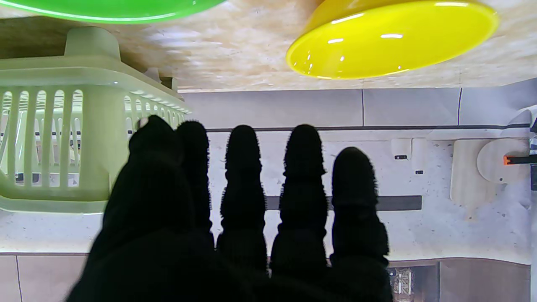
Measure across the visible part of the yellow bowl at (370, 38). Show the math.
Real size ≈ 13.6 cm
Opposite edges: (297, 39), (486, 39)
Size in the image = 486 - 297 = 189 px
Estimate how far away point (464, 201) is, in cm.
55.5
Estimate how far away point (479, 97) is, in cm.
53.2
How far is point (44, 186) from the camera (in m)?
0.228
